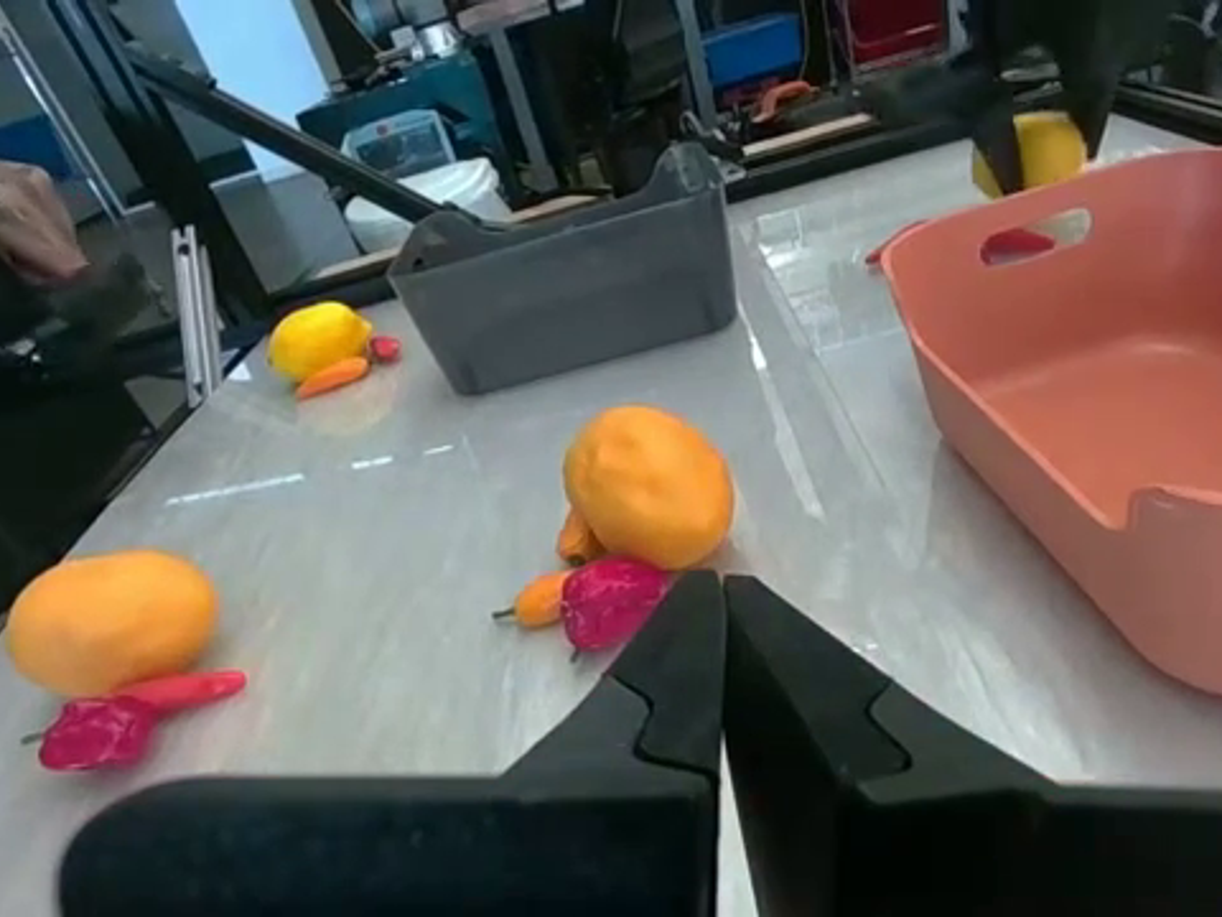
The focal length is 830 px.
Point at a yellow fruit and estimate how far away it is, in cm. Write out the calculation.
Location: (113, 622)
Opposite edges: (100, 555), (122, 683)
Apparent span = √((122 − 100)² + (683 − 555)²) = 130 px
Real span ≈ 5.1 cm
Depth = focal length × real span / apparent span = 830 × 5.1 / 130 = 32.6 cm
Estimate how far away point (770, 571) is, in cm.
30.6
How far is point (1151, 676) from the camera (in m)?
0.23
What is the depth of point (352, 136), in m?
2.35
